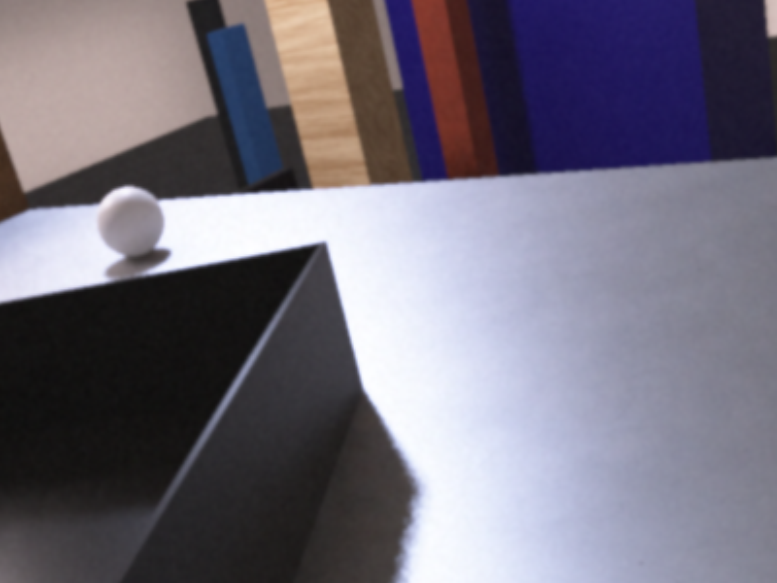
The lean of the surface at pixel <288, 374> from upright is 0 degrees.
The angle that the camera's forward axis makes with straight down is 71 degrees.
